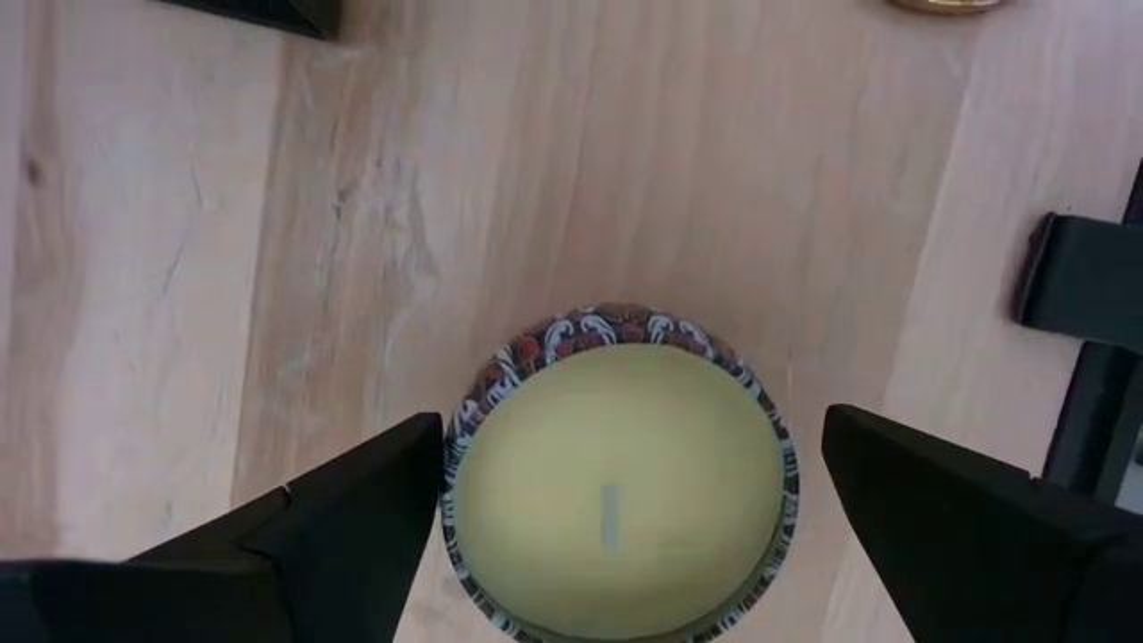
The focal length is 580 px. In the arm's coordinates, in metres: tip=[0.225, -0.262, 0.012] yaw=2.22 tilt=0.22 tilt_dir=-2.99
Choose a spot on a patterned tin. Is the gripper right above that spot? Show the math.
Patterned tin: at (617, 483)
Where the gripper would land: (629, 428)
Offset right in the picture ≈ -0.003 m
Offset up in the picture ≈ -0.008 m
Picture right, in the arm's axes = (cos(yaw), sin(yaw)) = (cos(2.22), sin(2.22)) = (-0.605, 0.797)
Picture up, in the arm's axes = (-sin(yaw), cos(yaw)) = (-0.797, -0.605)
Move = offset right * picture right + offset up * picture up = -0.003 * (-0.605, 0.797) + (-0.008) * (-0.797, -0.605) = (0.008, 0.002) m
New position = tip + move = (0.225, -0.262) + (0.008, 0.002) = (0.233, -0.260) m
Length of the move = sqrt(0.008^2 + 0.002^2) = 0.008 m
Lined up (within 0.02 m)? 0.008 < 0.02, so yes
